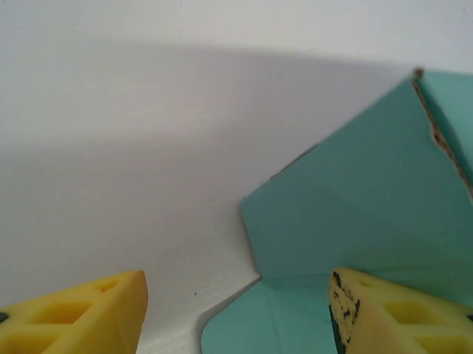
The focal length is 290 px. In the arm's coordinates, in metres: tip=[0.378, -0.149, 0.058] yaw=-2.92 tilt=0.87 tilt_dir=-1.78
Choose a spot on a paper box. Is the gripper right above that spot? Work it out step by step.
Paper box: at (375, 202)
Where the gripper would land: (196, 280)
Error right in the picture ≈ 0.021 m
Error up in the picture ≈ 0.021 m
Picture right, in the arm's axes = (cos(yaw), sin(yaw)) = (cos(-2.92), sin(-2.92)) = (-0.976, -0.220)
Picture up, in the arm's axes = (-sin(yaw), cos(yaw)) = (0.220, -0.976)
Move = error right * picture right + error up * picture up = 0.021 * (-0.976, -0.220) + 0.021 * (0.220, -0.976) = (-0.016, -0.025) m
Goal = tip + move = (0.378, -0.149) + (-0.016, -0.025) = (0.362, -0.174) m
Length of the move = sqrt((-0.016)^2 + (-0.025)^2) = 0.030 m
Lined up (within 0.02 m)? 0.030 >= 0.02, so no
